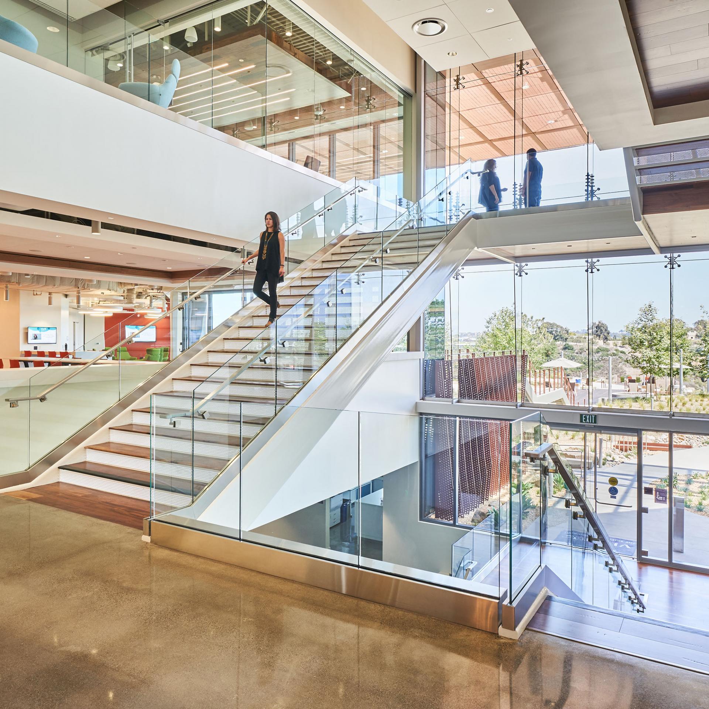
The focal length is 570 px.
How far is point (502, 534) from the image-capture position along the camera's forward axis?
3.17 m

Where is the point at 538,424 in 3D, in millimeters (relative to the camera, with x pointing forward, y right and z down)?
(3531, 1138, 429)

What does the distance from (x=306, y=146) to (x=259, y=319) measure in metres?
4.33

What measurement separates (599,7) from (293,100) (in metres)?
9.27

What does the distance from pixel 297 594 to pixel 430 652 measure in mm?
975

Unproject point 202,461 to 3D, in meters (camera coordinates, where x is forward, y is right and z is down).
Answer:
(4.64, -1.23, 0.87)

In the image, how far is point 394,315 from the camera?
812 cm

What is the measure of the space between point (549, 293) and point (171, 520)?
10.2 meters

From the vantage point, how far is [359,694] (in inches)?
97.0

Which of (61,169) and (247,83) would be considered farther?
(247,83)

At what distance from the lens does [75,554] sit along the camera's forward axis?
4.09 metres

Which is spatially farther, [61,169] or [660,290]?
[660,290]

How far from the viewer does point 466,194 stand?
11.4 m

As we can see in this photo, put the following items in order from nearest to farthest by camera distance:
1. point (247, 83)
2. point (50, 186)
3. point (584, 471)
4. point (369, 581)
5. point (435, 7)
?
point (369, 581) < point (435, 7) < point (50, 186) < point (247, 83) < point (584, 471)

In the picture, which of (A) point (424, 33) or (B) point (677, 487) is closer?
(A) point (424, 33)

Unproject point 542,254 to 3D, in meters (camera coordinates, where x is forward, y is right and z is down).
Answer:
(12.25, 4.02, -2.13)

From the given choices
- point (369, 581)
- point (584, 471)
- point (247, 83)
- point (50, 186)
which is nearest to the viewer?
point (369, 581)

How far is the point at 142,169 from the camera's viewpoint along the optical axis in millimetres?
7836

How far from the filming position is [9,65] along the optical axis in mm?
6109

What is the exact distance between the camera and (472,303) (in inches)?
527

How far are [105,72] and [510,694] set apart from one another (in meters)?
7.89

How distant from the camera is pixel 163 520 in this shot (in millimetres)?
4320

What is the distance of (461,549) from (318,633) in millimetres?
941
